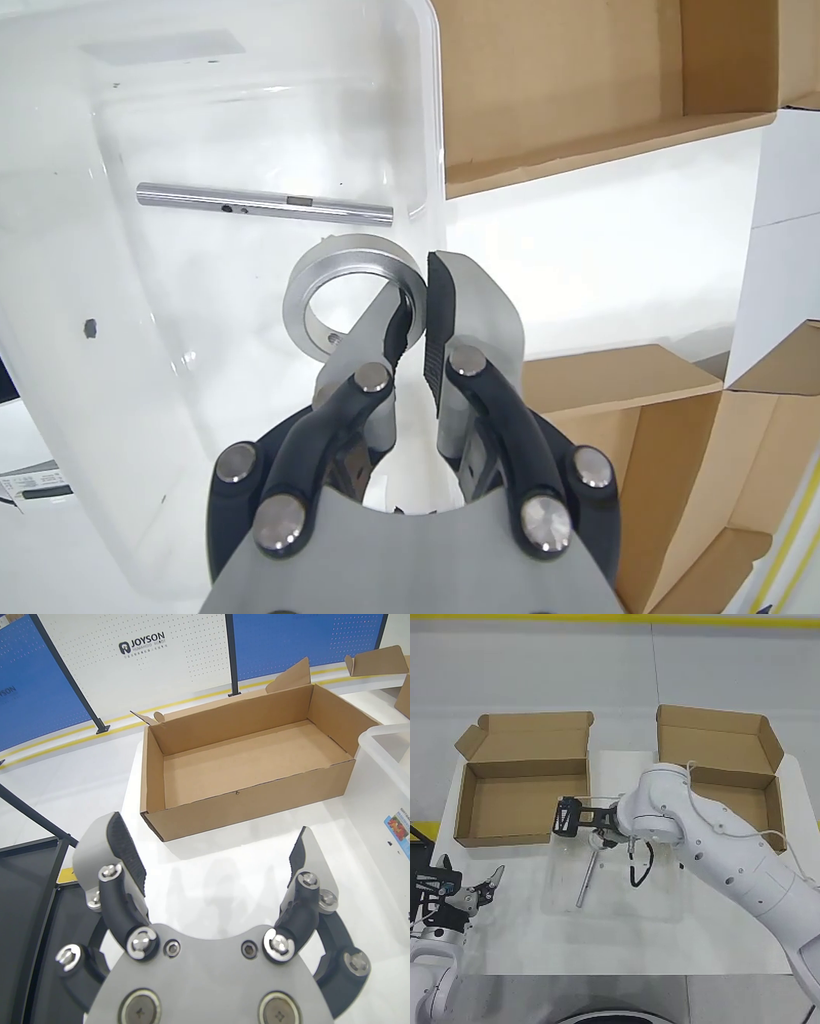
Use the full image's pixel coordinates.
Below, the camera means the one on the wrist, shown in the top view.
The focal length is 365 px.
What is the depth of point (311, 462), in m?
0.07
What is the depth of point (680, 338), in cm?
34.2
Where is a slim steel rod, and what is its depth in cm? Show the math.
Location: (259, 207)
Endpoints: (135, 193), (393, 215)
Apparent span = √((393 − 135)² + (215 − 193)²) = 259 px
Actual span ≈ 16.1 cm
Depth = focal length × actual span / apparent span = 365 × 16.1 / 259 = 22.7 cm
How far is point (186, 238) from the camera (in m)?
0.23
